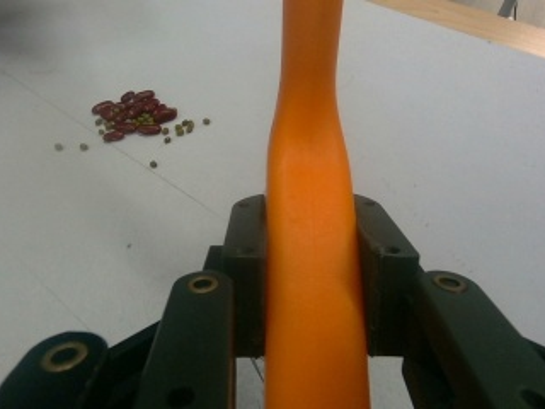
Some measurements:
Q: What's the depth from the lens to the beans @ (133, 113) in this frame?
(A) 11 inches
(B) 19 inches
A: A
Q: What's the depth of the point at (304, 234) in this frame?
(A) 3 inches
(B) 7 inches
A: A
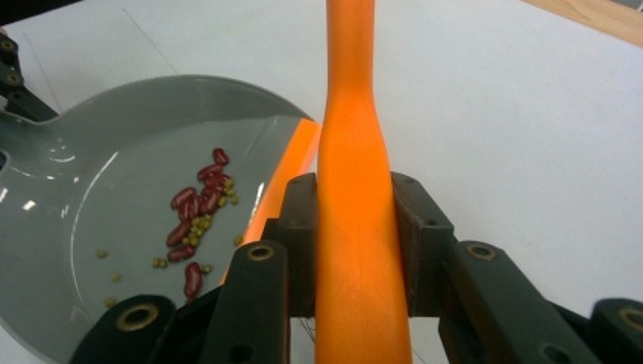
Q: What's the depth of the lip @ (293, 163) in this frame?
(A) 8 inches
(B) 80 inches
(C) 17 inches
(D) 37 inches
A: A
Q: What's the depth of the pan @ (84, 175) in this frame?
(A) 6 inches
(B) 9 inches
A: B
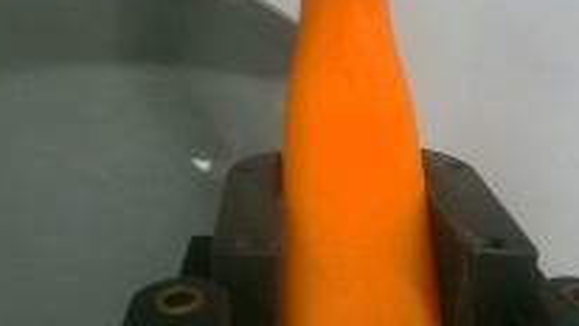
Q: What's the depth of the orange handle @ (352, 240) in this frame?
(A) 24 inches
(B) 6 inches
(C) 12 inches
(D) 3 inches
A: D
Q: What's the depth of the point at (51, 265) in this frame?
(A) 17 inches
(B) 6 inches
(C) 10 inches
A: B
